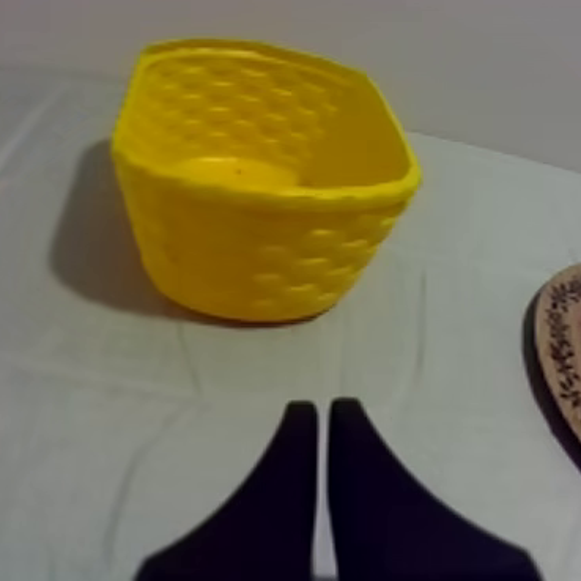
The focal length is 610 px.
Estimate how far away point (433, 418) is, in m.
0.377
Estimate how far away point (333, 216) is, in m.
0.335
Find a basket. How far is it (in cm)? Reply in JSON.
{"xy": [266, 166], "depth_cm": 54.4}
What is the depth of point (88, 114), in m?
0.575
